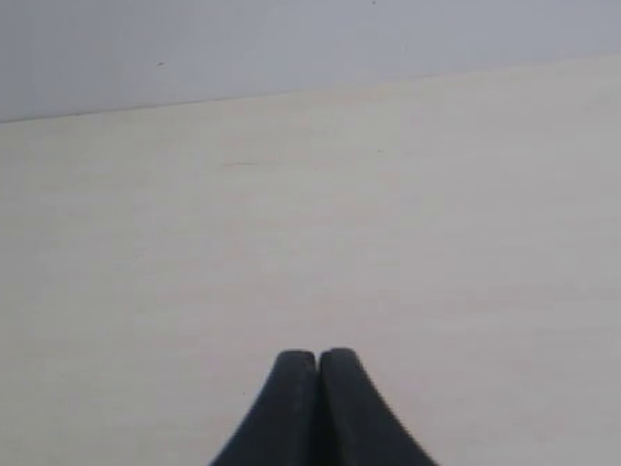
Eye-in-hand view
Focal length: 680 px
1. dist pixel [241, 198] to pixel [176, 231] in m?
0.058
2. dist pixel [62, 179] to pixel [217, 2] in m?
0.216
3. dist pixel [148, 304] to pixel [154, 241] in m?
0.071
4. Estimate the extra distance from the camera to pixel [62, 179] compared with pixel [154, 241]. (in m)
0.089
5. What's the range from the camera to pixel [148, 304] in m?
0.426
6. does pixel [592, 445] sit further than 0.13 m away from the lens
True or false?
True
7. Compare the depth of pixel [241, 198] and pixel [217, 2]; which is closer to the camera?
pixel [241, 198]
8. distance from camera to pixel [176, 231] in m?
0.492
